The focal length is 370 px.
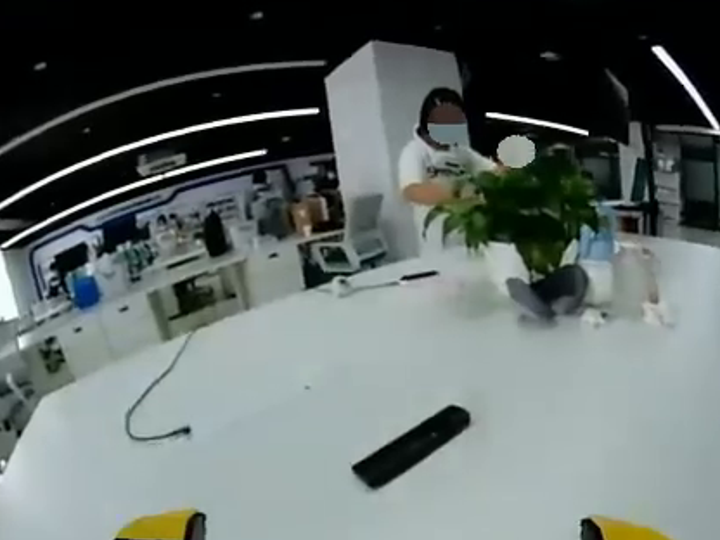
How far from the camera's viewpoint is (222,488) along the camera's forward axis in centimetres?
34.3

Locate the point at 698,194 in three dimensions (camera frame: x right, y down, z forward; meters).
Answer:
(5.426, -1.619, 4.019)

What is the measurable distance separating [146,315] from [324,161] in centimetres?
439.6

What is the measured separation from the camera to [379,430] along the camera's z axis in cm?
40.7

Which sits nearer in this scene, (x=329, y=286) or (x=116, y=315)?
(x=329, y=286)

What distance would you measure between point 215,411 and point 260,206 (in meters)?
3.102

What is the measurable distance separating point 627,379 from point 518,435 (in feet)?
0.637

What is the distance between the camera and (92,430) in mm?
521

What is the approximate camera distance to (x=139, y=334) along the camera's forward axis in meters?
2.264

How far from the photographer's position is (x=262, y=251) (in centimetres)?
280.3

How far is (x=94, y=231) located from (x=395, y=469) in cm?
584.7

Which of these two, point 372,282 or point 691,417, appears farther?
point 372,282

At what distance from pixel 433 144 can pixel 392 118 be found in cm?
182.3

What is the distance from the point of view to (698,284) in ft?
2.056

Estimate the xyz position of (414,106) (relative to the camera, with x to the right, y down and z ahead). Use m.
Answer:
(0.466, -1.560, 3.179)

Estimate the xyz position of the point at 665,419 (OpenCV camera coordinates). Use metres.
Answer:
(0.350, 0.155, 0.283)

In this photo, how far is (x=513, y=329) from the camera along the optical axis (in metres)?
0.604

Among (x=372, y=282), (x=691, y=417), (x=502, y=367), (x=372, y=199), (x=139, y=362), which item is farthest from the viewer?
(x=372, y=199)

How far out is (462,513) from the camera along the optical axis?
0.847 ft

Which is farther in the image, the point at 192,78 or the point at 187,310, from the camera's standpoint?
the point at 187,310

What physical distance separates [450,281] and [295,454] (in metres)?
0.687

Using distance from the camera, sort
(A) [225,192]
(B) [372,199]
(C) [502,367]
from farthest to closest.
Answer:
1. (A) [225,192]
2. (B) [372,199]
3. (C) [502,367]

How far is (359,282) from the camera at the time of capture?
3.680 ft
